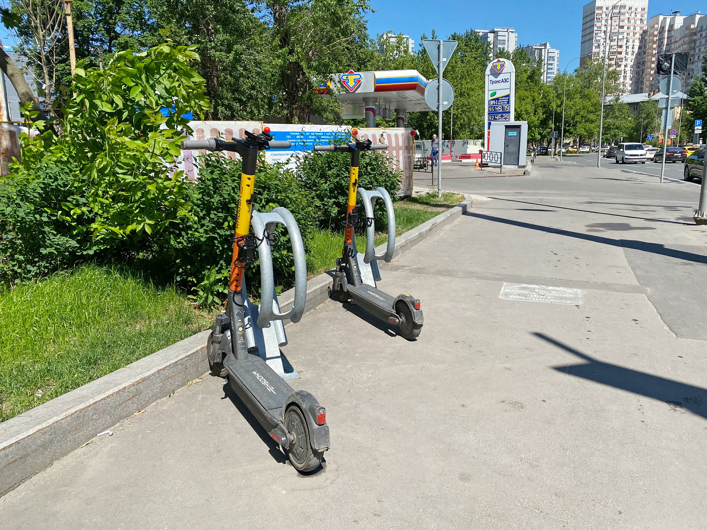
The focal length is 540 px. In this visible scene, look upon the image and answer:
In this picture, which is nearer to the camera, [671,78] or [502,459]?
[502,459]

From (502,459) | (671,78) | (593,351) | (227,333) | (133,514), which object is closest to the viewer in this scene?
(133,514)

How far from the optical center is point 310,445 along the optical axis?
2.81 m

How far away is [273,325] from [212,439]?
1068 millimetres

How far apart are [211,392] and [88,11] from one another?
34.7 meters

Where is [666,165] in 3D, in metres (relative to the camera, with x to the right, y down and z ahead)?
(23.62, -7.47, 40.75)

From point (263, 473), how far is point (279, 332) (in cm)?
132

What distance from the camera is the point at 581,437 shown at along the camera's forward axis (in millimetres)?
3330

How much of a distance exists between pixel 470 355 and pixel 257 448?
83.8 inches

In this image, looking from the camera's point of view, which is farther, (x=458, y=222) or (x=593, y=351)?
(x=458, y=222)

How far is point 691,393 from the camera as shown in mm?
3910

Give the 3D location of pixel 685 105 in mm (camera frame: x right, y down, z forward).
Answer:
(47646, -22924, 77438)

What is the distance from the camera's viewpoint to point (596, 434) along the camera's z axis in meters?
3.36

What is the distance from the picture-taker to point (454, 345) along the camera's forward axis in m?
4.85

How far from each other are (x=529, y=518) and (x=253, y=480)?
141 centimetres

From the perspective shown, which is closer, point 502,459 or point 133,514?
point 133,514

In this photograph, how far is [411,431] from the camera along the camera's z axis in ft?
11.1

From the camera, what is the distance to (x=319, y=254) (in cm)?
716

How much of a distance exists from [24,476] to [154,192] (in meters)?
2.43

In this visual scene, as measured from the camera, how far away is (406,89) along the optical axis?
24.1m

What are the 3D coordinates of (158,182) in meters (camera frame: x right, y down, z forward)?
(-1.68, -0.71, 4.64)

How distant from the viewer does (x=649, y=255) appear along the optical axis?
8.49 meters

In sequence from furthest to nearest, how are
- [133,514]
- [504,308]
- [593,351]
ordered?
[504,308] > [593,351] > [133,514]
